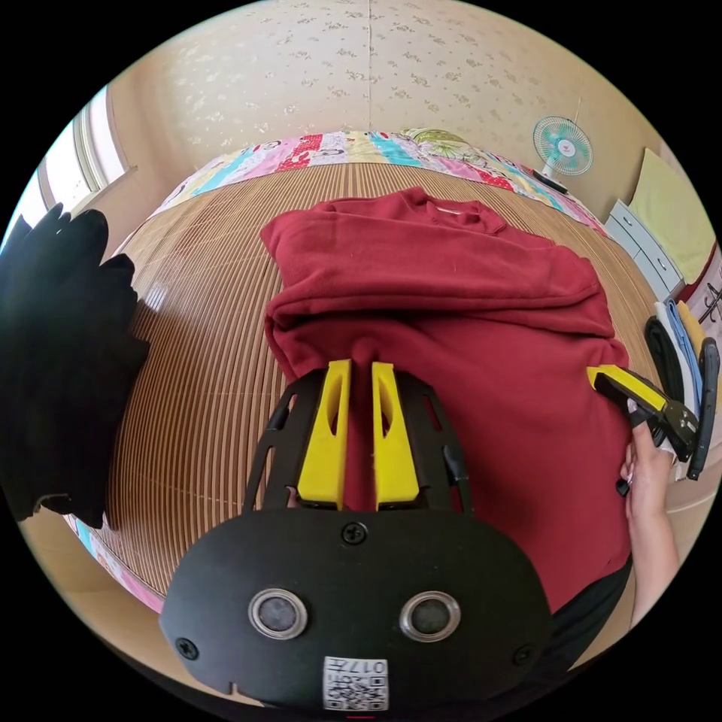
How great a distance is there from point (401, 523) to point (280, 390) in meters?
0.116

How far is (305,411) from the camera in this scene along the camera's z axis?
3.48 inches

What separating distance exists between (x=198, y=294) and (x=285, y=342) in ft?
0.507

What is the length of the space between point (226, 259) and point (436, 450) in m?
0.287

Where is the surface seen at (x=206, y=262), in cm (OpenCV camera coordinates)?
(-20.6, -13.8, 20.9)

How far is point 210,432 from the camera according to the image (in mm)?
123

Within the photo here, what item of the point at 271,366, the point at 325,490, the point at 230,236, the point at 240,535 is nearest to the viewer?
the point at 240,535

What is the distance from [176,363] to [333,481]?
0.186 m

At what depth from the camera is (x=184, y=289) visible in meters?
0.190

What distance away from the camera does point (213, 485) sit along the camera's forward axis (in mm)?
107

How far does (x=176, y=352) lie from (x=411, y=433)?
0.214m

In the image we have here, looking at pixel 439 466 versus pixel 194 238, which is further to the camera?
pixel 194 238

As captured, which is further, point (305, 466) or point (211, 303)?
point (211, 303)

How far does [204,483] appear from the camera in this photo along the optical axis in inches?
4.22

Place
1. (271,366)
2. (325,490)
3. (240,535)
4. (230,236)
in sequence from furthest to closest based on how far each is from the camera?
(230,236), (271,366), (325,490), (240,535)

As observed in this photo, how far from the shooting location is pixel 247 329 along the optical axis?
0.525 feet

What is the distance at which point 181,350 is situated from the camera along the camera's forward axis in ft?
0.501

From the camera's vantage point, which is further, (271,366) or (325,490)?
(271,366)

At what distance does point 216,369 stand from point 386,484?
0.154 meters

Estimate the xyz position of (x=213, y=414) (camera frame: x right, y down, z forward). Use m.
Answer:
(-0.109, 0.033, 0.129)

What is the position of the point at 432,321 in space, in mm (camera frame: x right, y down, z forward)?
(54, -37, 159)

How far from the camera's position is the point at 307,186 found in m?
0.296

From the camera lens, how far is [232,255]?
0.209m
